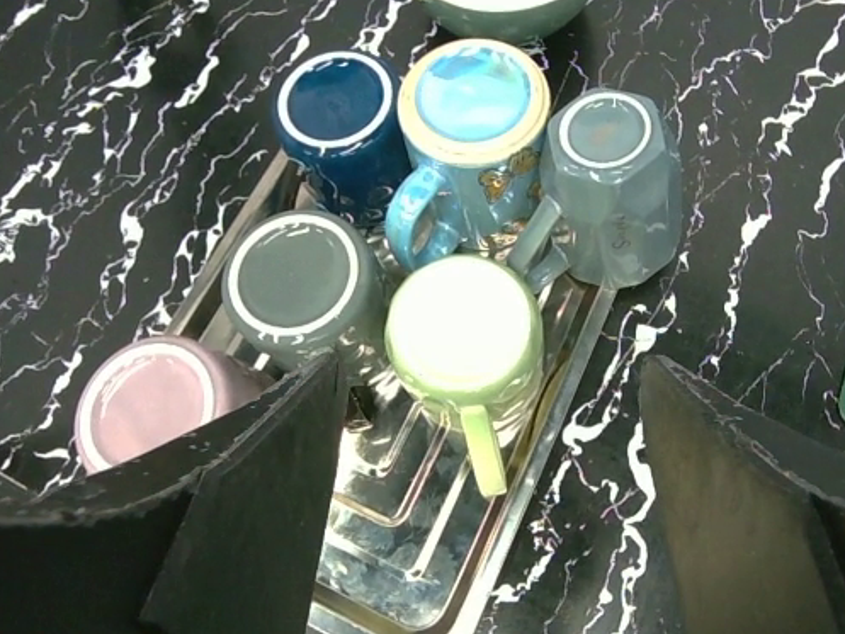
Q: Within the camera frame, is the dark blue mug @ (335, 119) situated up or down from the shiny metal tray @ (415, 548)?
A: up
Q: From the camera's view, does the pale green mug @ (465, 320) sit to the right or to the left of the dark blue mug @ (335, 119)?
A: right
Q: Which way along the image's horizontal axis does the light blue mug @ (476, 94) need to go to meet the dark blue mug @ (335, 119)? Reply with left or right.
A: left
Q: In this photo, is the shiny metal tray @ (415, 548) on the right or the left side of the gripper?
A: left
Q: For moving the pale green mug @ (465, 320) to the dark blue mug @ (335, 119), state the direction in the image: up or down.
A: up
